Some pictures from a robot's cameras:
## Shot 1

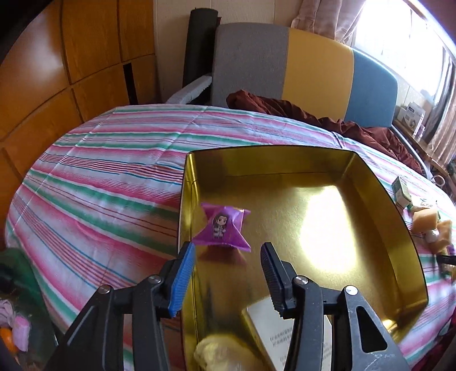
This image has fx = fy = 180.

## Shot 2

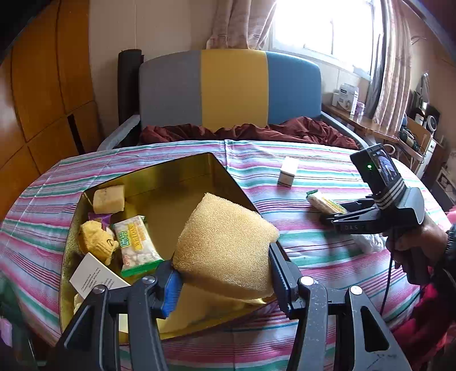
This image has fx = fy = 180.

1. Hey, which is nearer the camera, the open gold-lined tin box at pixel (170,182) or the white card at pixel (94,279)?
the white card
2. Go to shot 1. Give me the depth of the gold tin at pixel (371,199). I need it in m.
~0.205 metres
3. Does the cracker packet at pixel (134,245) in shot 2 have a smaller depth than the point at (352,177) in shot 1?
yes
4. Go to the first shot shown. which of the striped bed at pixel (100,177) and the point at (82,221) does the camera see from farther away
the striped bed at pixel (100,177)
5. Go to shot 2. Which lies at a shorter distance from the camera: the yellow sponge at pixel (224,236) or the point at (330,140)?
the yellow sponge at pixel (224,236)
